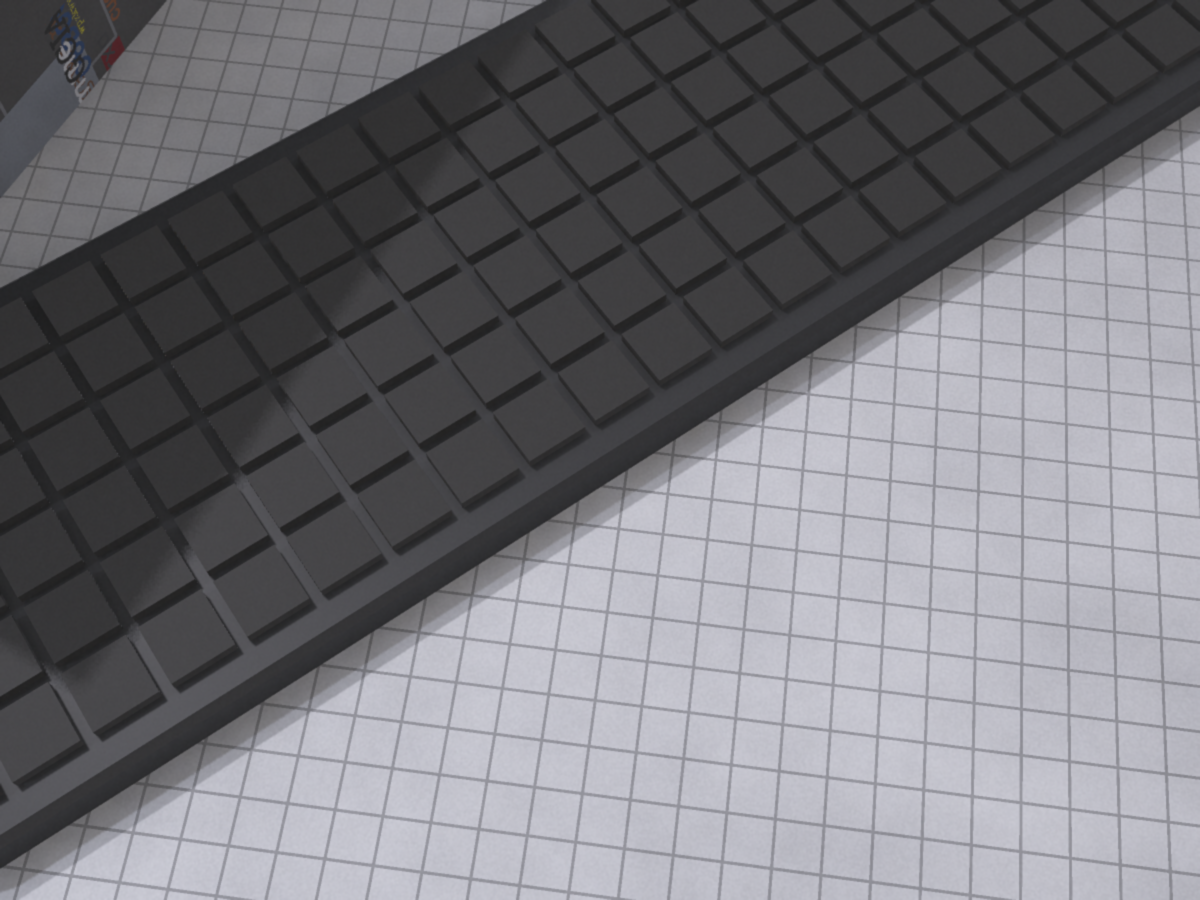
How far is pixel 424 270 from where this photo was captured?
371mm

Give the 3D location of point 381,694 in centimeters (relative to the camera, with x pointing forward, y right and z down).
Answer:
(34.0, -5.1, 5.7)

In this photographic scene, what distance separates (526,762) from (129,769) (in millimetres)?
87

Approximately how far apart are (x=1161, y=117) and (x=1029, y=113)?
0.039 meters

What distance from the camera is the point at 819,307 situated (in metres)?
0.370

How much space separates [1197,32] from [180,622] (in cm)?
31.1

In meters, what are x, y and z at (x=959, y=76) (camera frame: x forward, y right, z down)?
(0.399, 0.098, -0.101)

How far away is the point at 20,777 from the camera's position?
31.4 centimetres

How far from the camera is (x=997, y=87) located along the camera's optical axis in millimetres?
397

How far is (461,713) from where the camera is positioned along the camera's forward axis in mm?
338

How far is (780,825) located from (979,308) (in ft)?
0.483

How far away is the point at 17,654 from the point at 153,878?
5.8 centimetres

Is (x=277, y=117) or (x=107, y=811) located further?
(x=277, y=117)

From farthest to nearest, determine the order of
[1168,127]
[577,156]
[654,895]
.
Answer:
1. [1168,127]
2. [577,156]
3. [654,895]

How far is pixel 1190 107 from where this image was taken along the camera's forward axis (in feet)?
1.342

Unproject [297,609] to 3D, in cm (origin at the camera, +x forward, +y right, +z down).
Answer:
(33.3, -6.9, 3.6)

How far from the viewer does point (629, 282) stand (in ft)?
1.212

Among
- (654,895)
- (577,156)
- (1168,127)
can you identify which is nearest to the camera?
(654,895)

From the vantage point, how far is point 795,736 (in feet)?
1.100

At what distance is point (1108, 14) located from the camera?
16.09 inches

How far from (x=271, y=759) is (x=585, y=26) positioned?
0.213 metres

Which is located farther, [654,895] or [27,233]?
[27,233]

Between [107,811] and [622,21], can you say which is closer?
[107,811]
